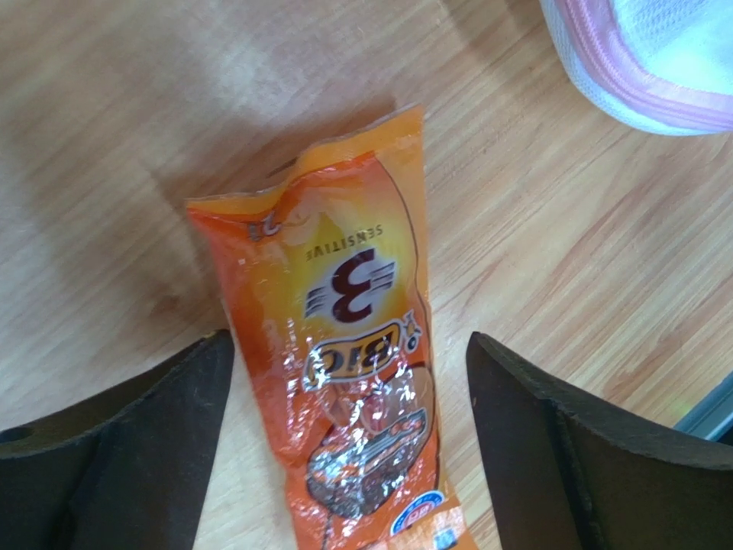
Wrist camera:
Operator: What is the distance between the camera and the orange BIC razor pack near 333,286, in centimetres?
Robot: Approximately 13.3 centimetres.
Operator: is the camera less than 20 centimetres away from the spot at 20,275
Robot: yes
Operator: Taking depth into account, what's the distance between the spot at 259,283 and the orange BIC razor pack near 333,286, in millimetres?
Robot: Just about 19 millimetres.
